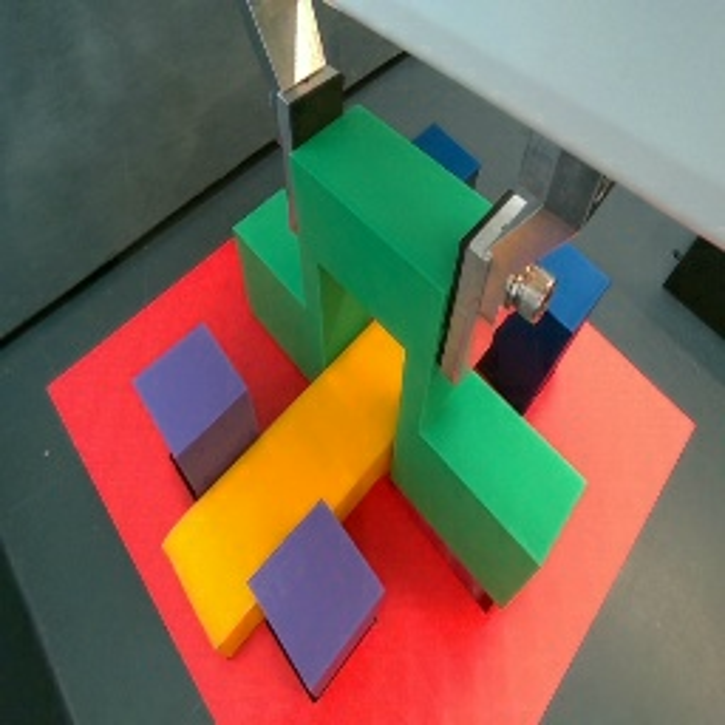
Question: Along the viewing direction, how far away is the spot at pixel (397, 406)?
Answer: Around 7.4 inches

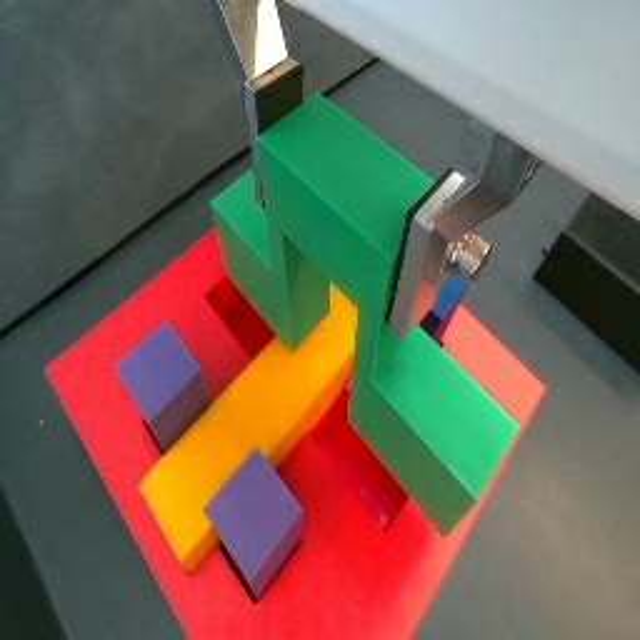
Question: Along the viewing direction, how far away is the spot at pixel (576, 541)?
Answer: Around 10.7 inches

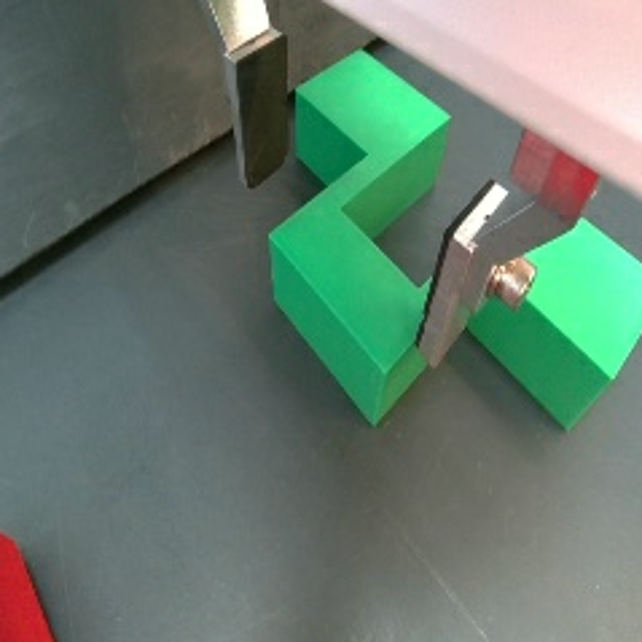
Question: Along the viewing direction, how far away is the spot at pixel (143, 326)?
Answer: Around 6.9 inches

